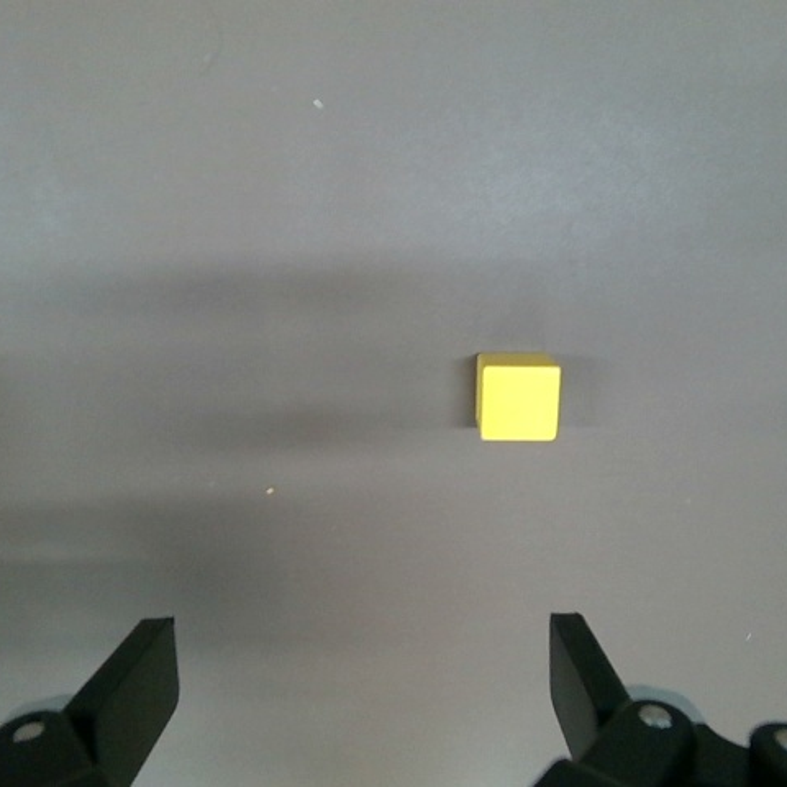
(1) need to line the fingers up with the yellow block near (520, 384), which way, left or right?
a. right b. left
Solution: a. right
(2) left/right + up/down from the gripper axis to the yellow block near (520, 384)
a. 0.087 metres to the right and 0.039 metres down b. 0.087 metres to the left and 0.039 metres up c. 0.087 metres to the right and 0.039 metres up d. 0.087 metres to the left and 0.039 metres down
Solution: c. 0.087 metres to the right and 0.039 metres up
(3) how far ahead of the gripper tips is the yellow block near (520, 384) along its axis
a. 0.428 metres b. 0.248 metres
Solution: b. 0.248 metres
